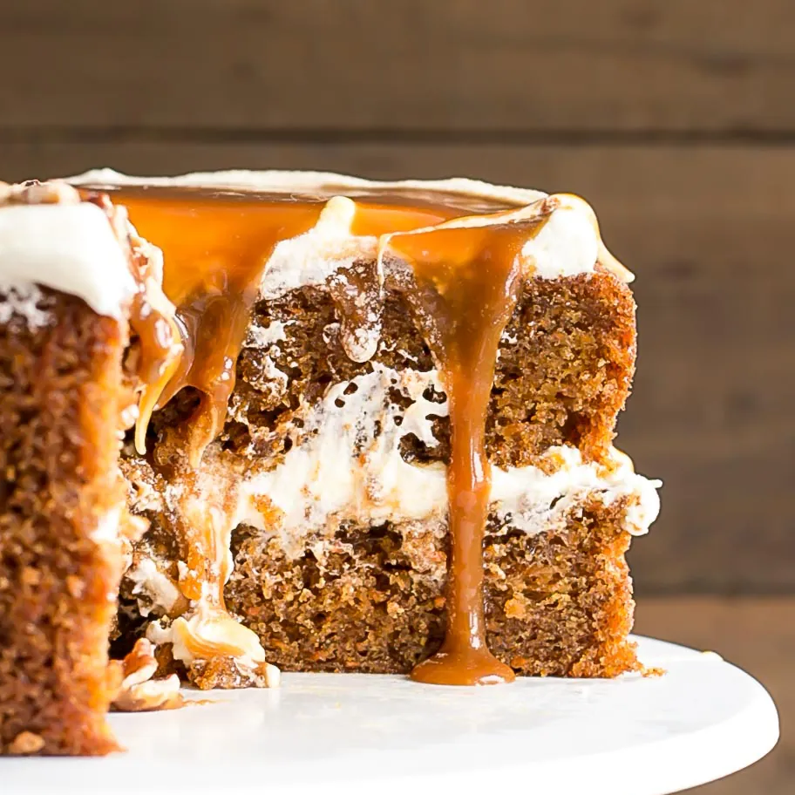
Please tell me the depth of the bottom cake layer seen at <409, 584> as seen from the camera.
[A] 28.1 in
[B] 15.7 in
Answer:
[B]
